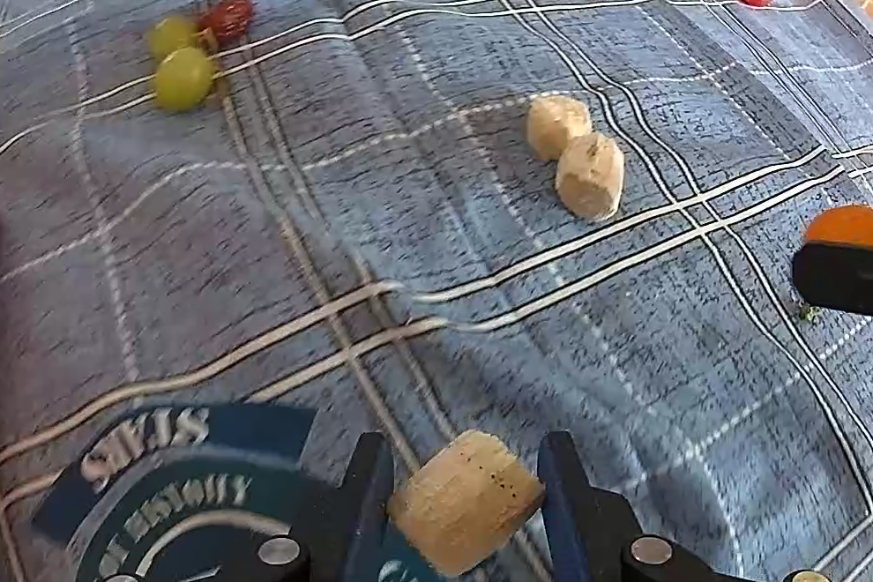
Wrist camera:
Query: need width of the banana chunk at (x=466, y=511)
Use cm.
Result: 2.8 cm
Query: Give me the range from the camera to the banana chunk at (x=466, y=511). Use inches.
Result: 4.1 in
